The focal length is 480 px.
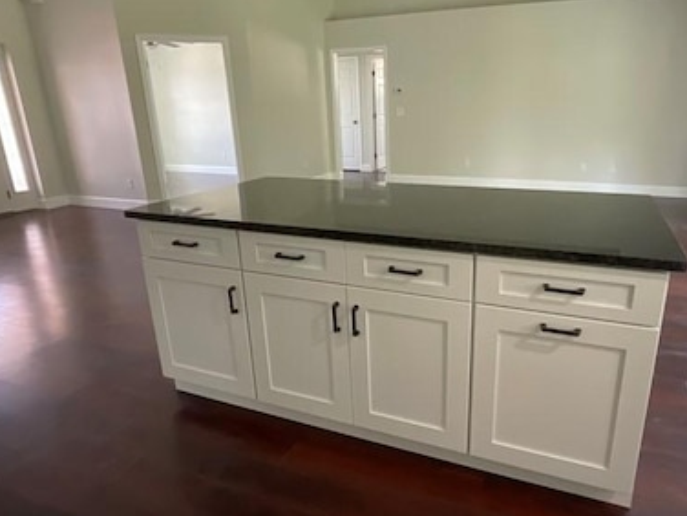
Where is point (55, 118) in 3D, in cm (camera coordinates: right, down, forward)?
(-372, -184, 676)

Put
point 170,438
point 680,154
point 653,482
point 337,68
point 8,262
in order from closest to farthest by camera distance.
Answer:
point 653,482, point 170,438, point 8,262, point 680,154, point 337,68

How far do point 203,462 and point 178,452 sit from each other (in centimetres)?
13

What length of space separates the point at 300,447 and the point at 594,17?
21.6ft

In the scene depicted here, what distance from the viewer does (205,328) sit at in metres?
2.13

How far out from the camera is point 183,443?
2063 millimetres

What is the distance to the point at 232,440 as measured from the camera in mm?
2056

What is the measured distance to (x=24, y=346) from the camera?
302 centimetres

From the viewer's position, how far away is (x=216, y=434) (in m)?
2.10

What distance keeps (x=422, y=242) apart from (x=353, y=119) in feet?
26.5

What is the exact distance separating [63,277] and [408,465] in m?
3.52

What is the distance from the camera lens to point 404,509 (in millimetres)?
1620

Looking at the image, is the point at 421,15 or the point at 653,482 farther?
the point at 421,15

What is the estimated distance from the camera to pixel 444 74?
6918 millimetres

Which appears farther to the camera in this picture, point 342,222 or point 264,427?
point 264,427

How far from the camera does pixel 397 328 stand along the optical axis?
1.67 m

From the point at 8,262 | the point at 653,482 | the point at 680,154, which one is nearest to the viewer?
the point at 653,482

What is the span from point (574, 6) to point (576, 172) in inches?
87.2

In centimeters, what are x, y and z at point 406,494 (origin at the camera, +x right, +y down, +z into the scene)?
(24, 84, 168)

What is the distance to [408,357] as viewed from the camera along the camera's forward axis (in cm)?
168

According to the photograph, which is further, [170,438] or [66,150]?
[66,150]

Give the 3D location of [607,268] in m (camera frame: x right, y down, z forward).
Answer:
(0.75, 0.03, 1.27)

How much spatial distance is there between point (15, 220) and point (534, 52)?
707 centimetres
